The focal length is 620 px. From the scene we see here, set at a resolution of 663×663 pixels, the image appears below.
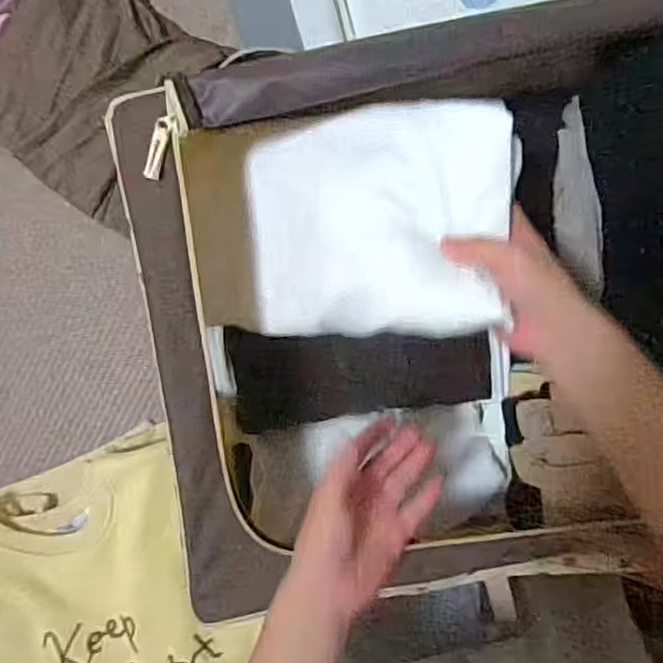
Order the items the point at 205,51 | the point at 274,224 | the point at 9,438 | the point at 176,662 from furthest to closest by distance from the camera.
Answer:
the point at 9,438, the point at 176,662, the point at 205,51, the point at 274,224

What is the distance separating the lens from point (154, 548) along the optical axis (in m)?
0.680

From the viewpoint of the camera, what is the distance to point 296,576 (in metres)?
0.414

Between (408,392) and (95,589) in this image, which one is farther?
(95,589)

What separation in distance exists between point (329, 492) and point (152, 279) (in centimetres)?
19.6

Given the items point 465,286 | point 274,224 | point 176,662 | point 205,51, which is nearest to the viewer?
point 465,286

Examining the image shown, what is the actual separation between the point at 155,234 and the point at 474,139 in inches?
9.01

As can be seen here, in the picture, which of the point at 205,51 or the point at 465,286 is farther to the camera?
the point at 205,51

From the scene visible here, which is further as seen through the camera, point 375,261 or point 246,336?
point 246,336

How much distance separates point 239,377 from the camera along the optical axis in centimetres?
62.3

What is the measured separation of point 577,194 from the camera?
0.556 m

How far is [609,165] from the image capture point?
491mm

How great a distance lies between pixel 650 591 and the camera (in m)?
0.455

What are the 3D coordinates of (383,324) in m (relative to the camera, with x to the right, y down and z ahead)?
(0.038, -0.006, 0.452)

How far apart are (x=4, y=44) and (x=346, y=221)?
441mm

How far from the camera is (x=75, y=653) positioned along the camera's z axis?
0.676 meters

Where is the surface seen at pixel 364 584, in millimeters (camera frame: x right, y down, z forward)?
(22, 172, 427)

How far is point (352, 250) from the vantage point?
45.8 centimetres

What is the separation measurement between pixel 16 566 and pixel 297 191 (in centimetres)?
53.1

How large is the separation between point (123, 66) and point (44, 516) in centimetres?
50.5

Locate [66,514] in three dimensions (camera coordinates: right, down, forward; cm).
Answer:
(-30.4, 20.9, 71.1)

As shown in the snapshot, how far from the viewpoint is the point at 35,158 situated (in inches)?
26.39

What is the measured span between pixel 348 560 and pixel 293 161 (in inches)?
11.61
